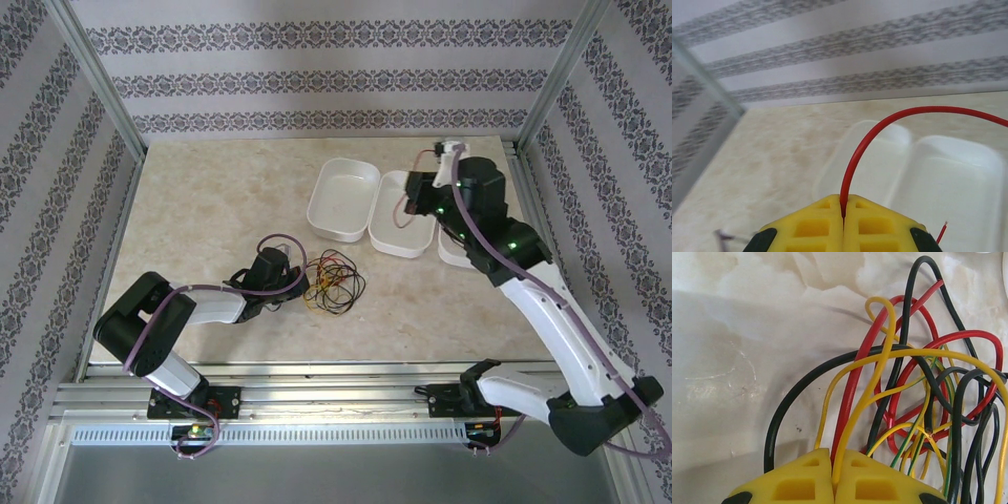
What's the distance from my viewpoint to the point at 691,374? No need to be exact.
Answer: about 8 cm
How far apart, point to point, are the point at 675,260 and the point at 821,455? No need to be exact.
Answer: about 7 cm
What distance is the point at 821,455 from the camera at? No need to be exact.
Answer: about 9 cm
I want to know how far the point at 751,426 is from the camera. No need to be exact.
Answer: about 9 cm
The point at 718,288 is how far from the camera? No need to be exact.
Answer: about 8 cm
